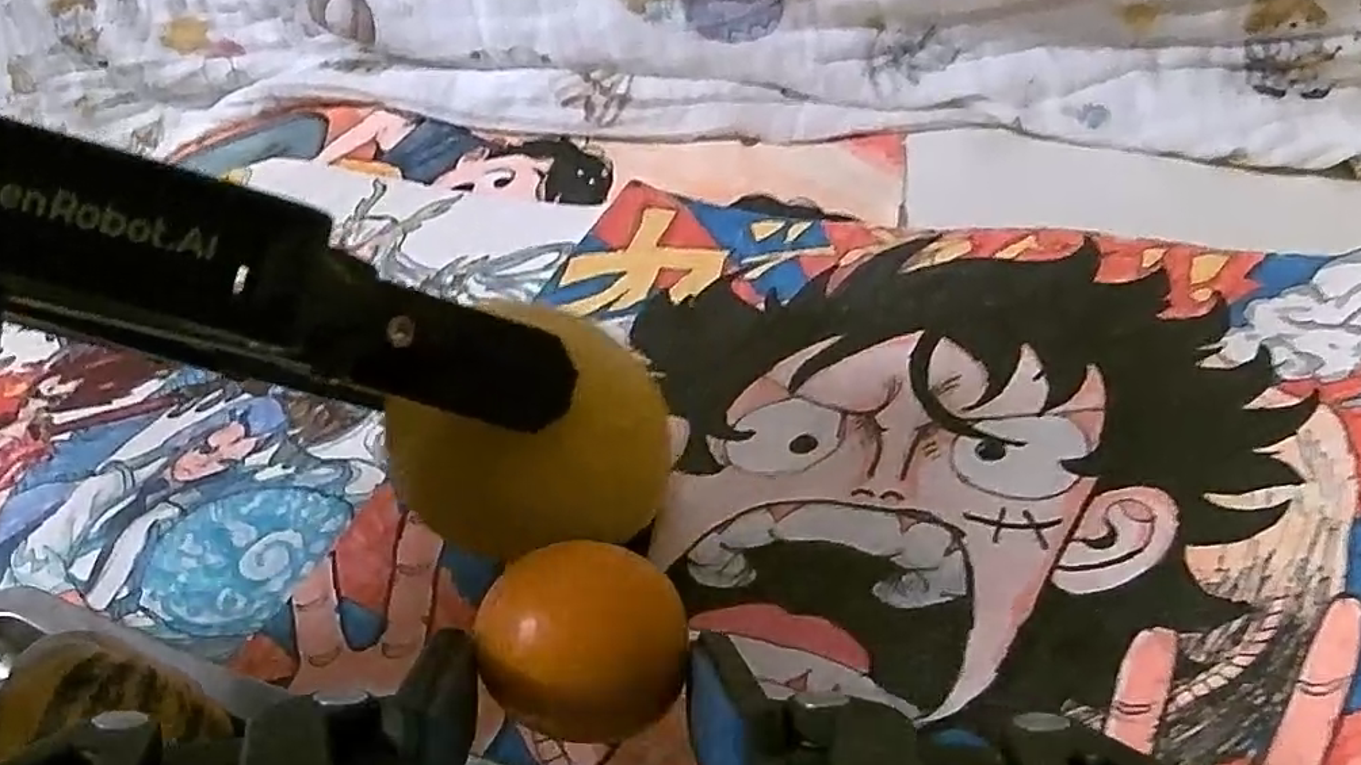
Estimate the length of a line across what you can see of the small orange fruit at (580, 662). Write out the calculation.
Actual size: about 2.8 cm
Endpoints: (580, 540), (580, 742)
Size in the image = 742 - 540 = 202 px
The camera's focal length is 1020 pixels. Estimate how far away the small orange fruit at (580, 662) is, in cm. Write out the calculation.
Distance from the camera = focal length * actual size / size in the image = 1020 * 2.8 / 202 = 14.1 cm
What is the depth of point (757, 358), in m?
0.275
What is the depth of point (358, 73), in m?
0.453
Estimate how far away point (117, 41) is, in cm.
52.1
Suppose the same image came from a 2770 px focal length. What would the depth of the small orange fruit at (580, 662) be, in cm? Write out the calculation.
Distance from the camera = focal length * actual size / size in the image = 2770 * 2.8 / 202 = 38.4 cm
